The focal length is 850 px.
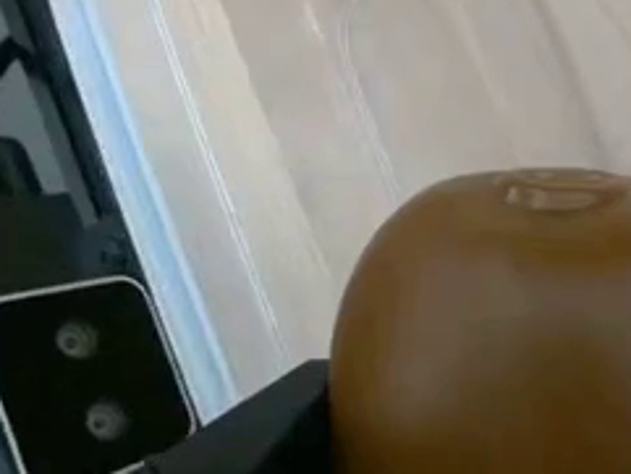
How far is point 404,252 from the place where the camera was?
0.090m

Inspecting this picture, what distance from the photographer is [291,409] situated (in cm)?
9.0

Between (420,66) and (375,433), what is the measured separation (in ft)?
0.342

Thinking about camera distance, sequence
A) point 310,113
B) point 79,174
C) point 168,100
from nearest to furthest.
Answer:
point 168,100, point 310,113, point 79,174

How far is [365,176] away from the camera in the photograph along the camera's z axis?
0.182 meters

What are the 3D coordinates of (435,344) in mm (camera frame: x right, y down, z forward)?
(12, 10, 83)

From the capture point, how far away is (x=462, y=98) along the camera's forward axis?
16.9 cm

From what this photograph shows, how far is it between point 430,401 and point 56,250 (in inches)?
5.76

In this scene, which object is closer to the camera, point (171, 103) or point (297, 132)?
point (171, 103)

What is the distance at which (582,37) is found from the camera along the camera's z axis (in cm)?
15.4

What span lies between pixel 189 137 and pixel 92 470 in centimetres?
7.1

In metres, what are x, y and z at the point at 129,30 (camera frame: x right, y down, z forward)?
(-0.030, -0.035, 0.153)

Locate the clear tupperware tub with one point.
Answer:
(187,85)

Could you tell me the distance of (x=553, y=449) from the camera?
77 mm

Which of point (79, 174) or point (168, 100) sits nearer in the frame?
point (168, 100)

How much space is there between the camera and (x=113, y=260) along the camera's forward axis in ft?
0.708

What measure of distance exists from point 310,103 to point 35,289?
0.072 meters

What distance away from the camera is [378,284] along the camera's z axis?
0.297 ft
